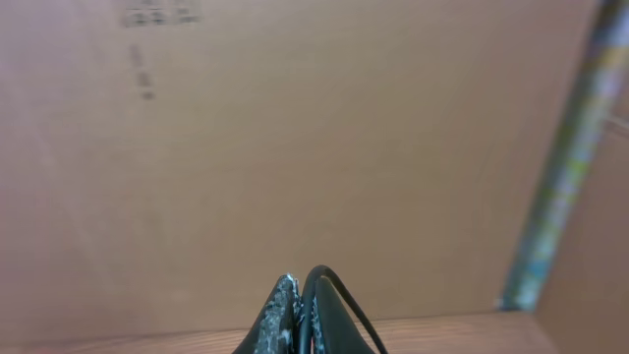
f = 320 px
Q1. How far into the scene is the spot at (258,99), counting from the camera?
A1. Its depth is about 47.1 cm.

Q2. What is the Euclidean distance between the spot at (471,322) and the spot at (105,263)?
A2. Somewhere around 75.7 cm.

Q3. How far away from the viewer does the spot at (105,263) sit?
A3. The camera is 60.6 cm from the spot at (105,263).

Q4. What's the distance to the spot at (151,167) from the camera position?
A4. Its depth is about 52.1 cm.

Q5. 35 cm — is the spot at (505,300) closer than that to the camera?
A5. No.

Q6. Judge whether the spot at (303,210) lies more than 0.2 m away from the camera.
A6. Yes.

